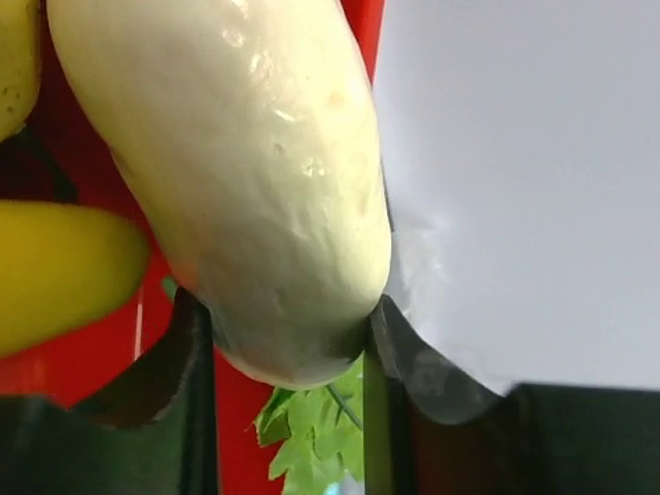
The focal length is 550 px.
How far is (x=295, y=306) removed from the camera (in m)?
0.119

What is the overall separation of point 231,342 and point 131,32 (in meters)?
0.074

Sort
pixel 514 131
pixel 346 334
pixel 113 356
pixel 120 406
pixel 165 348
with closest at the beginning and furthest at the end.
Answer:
pixel 120 406
pixel 165 348
pixel 346 334
pixel 113 356
pixel 514 131

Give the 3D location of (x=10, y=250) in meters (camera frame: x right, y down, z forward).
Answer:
(-0.052, 0.001, 0.087)

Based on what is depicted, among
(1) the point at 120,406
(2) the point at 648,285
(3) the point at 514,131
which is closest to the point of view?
(1) the point at 120,406

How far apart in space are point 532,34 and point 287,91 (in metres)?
0.258

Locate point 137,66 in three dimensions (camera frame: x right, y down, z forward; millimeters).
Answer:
(-31, -30, 87)

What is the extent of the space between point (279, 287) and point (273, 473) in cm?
9.0

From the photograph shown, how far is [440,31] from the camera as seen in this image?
0.324 metres

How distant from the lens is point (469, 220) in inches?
16.85

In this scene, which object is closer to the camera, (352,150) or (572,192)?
(352,150)

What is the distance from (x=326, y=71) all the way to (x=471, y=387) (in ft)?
0.195

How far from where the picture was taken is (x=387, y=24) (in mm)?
334

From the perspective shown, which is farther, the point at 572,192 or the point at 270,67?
the point at 572,192

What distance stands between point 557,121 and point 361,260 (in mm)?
267

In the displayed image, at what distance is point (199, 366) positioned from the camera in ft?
0.348

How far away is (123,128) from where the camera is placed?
0.095m

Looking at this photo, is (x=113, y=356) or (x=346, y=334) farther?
(x=113, y=356)

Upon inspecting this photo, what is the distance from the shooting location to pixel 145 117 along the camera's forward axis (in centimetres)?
9.2

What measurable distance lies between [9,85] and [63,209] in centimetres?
2.4

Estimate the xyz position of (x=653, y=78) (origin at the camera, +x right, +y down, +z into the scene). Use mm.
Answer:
(174, -91, 295)

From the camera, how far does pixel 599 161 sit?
34.5 cm

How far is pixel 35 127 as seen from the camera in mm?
152
